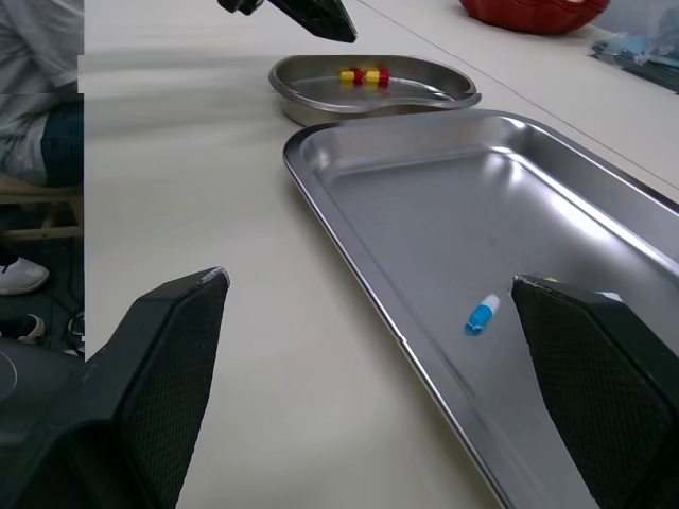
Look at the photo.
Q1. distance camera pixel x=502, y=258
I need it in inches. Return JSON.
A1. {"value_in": 9.0}

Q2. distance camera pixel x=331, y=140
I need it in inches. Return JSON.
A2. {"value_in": 10.7}

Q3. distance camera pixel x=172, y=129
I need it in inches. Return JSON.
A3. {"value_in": 11.8}

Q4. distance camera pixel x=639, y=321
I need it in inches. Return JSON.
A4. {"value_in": 2.7}

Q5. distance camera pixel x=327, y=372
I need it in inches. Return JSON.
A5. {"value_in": 6.5}

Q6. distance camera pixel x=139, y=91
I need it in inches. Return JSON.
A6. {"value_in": 13.5}

